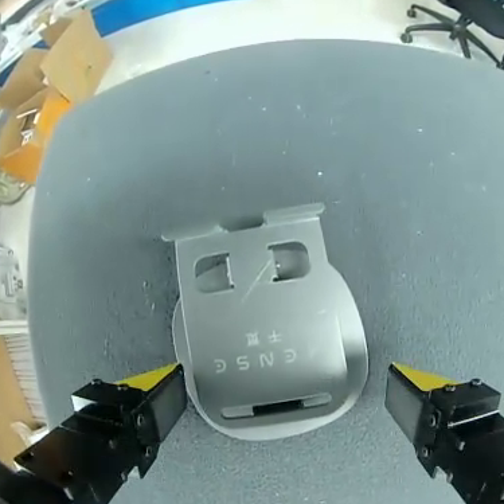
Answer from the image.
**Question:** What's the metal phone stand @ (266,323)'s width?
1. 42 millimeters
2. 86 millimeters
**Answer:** 2. 86 millimeters

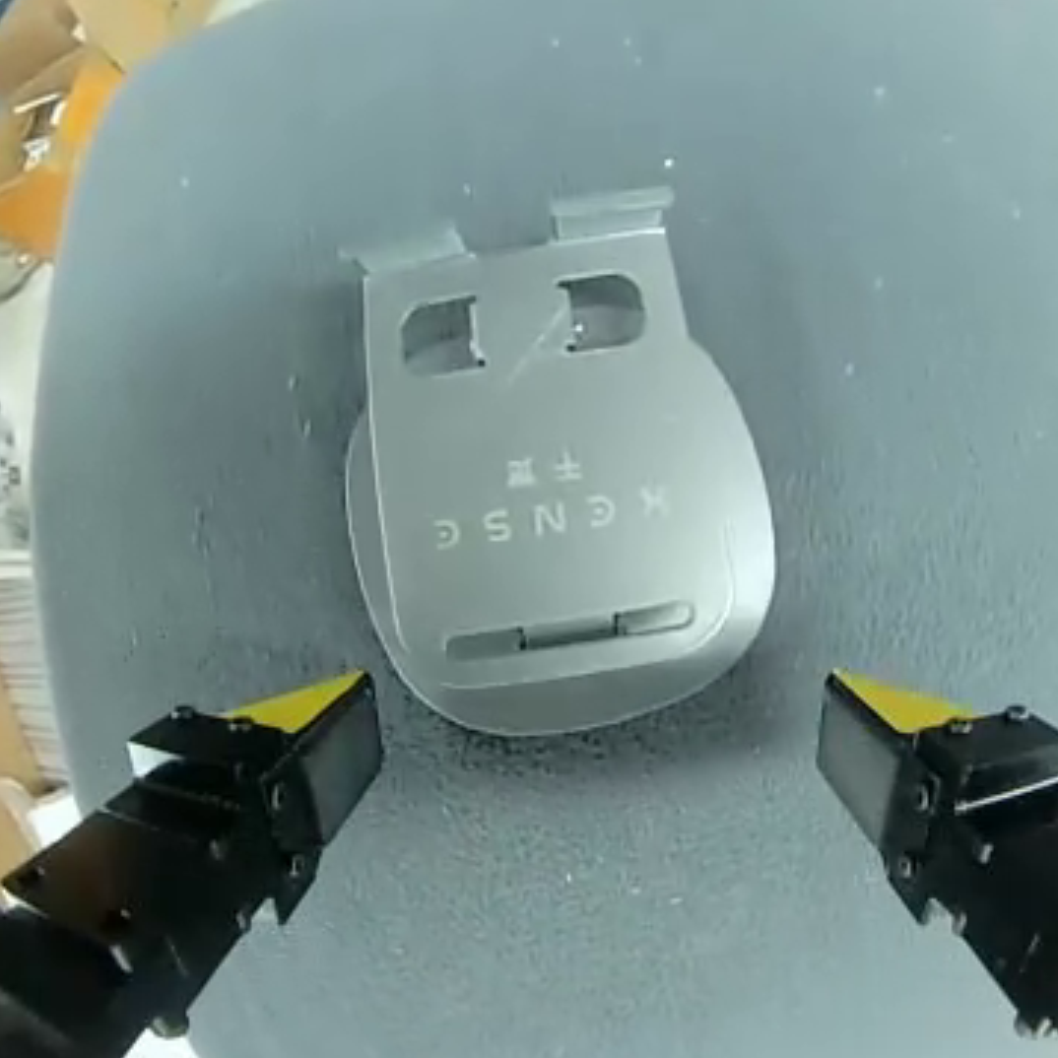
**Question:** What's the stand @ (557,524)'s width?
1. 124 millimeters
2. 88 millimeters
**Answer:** 2. 88 millimeters

